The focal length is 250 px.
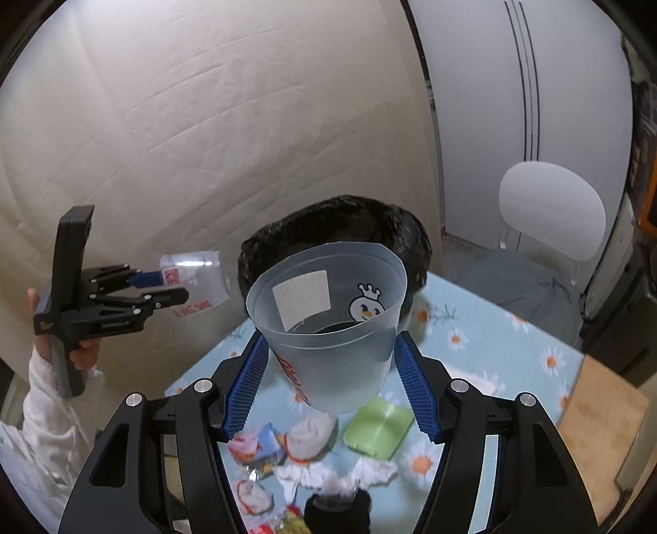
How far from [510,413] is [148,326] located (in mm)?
595

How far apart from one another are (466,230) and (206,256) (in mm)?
1486

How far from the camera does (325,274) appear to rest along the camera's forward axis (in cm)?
15.1

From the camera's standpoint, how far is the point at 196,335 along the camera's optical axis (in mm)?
505

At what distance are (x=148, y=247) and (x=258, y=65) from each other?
424 mm

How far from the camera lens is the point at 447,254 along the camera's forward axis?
1.424 m

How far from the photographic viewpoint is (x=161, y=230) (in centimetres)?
38.5

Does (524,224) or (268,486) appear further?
(524,224)

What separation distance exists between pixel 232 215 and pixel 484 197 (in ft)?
4.060

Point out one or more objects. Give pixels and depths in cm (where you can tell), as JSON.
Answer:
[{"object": "sock", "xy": [312, 430], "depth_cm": 27.4}, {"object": "frosted cup", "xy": [328, 328]}, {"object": "bin", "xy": [328, 221], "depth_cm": 43.8}, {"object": "white chair", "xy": [550, 210]}]

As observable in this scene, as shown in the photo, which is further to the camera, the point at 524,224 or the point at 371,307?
the point at 524,224

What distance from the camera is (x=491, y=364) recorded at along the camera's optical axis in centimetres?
31.1

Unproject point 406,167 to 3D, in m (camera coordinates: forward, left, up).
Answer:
(0.746, -0.256, 0.342)

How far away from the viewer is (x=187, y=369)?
0.527m

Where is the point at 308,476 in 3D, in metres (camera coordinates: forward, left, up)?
(0.261, 0.026, -0.275)

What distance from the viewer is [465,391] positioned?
2.68 inches

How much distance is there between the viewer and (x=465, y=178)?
1.125 meters

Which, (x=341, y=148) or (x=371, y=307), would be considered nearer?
(x=371, y=307)
